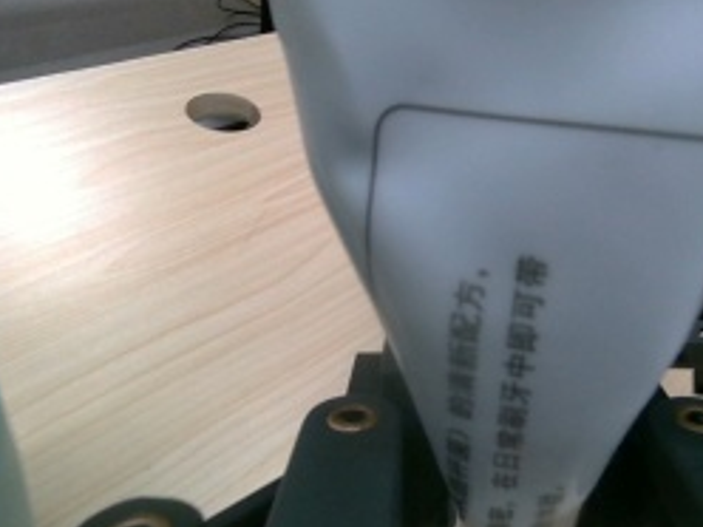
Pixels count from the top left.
For this image, is point (534, 52) less than 7 centimetres away from the camera?
[A] No [B] Yes

[B] Yes

How long would a straight line from point (160, 211) to point (214, 488) be?
[A] 17.0 centimetres [B] 37.4 centimetres

[A] 17.0 centimetres

distance camera point (160, 211)
[A] 21.7 centimetres [B] 36.2 centimetres

[B] 36.2 centimetres

Give the depth of point (77, 398) relative to the camera.
[A] 27.1 centimetres [B] 50.7 centimetres

[A] 27.1 centimetres

Say whether point (140, 154) sits closer to the lens than point (214, 488) does.
[A] No [B] Yes

[A] No

